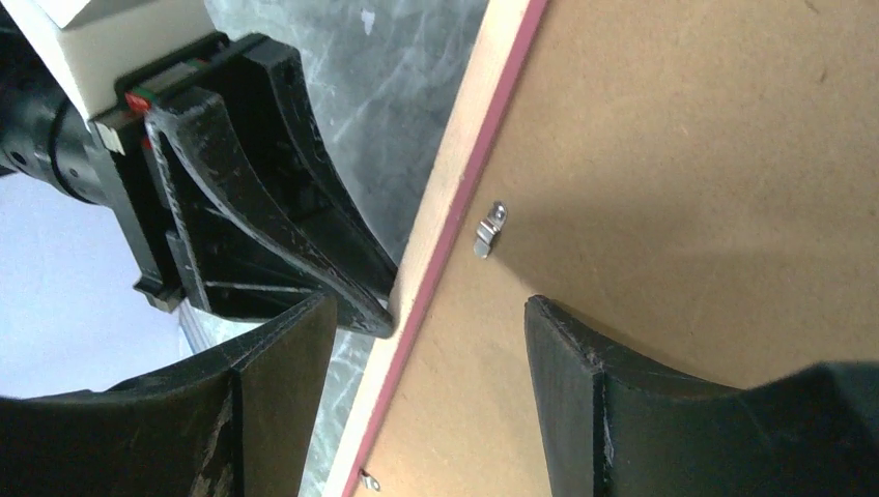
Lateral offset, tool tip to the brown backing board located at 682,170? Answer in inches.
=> right by 2.6 inches
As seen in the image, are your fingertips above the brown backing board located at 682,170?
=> no
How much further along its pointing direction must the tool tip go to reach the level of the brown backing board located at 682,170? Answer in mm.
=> 8 millimeters
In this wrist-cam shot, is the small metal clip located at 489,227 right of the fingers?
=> yes
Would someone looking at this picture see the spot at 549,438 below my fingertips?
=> yes
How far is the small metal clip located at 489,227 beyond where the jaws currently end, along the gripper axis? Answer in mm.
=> 30 millimeters
